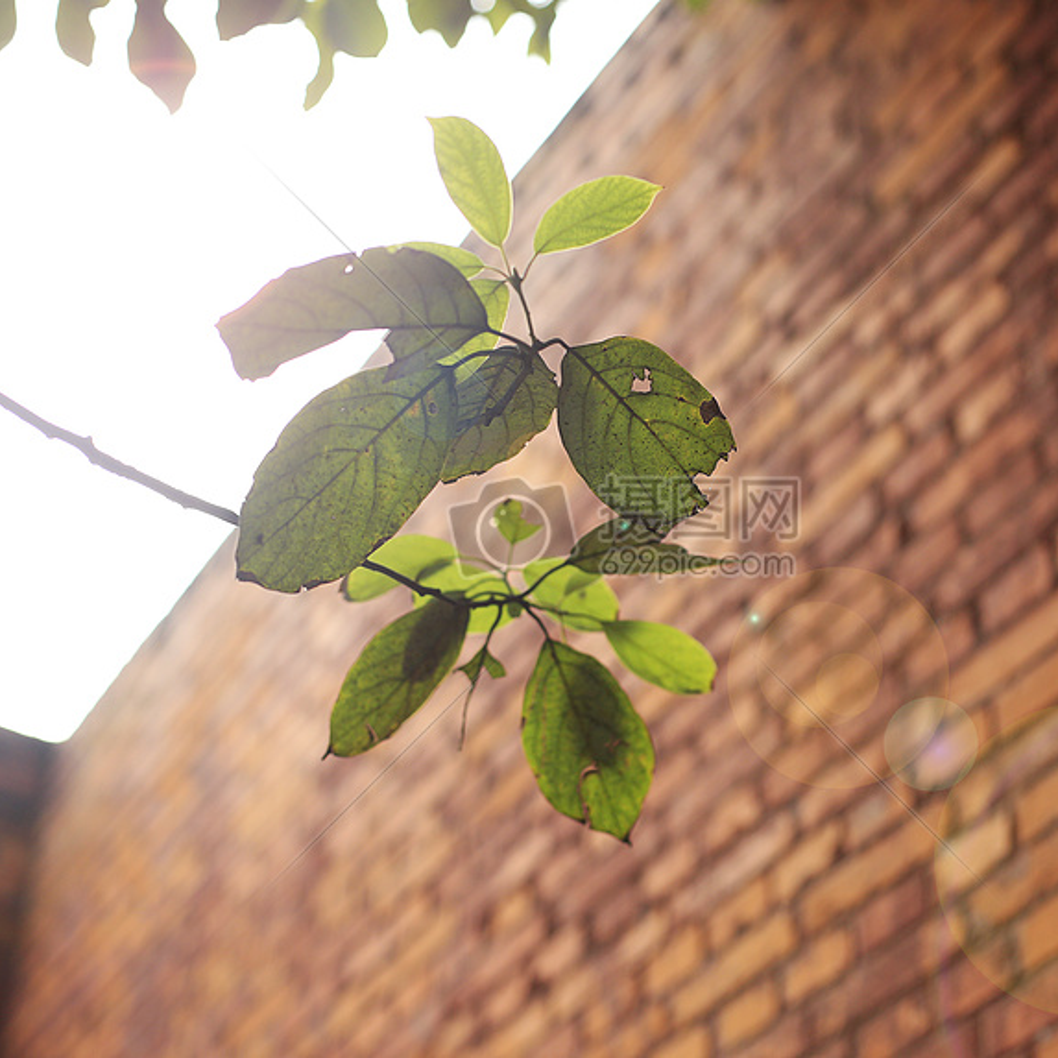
the cluster of leaves at [462, 434] width across: 20 cm
the green leaf at [351, 307] tip-to-tip length: 10 cm
physical length of the cluster of leaves at [462, 434]: 29 cm
